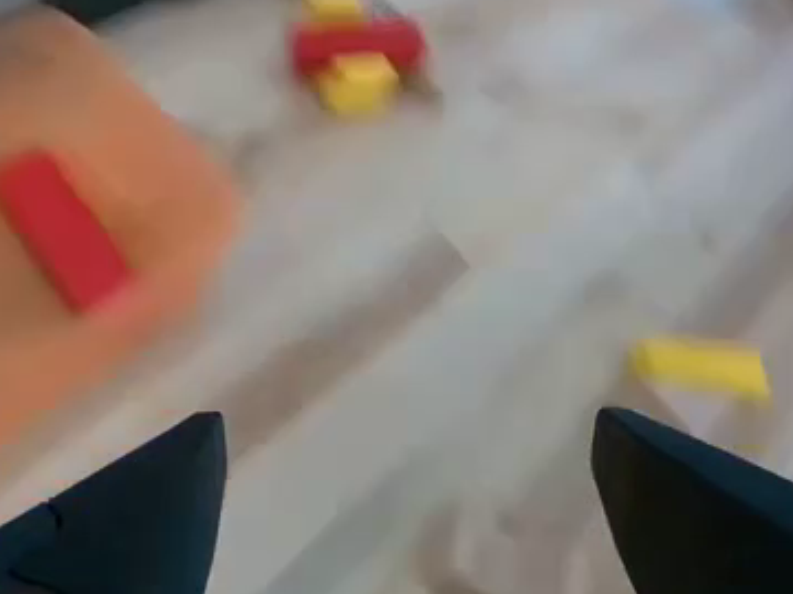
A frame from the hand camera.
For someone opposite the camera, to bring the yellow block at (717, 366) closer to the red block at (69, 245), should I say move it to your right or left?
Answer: Right
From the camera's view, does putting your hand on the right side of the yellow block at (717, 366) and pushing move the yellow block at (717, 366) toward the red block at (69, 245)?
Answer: Yes
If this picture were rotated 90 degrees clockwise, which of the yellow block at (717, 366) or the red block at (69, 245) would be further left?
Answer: The yellow block
